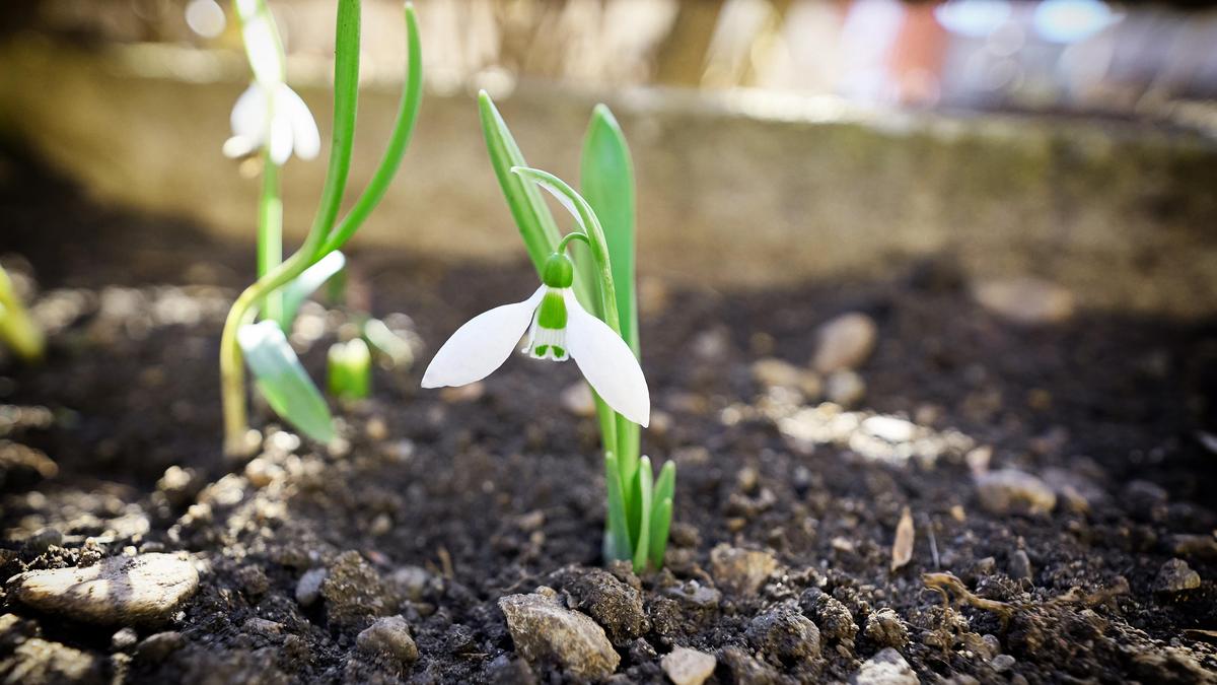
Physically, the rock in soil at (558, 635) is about 0.022 m in length.
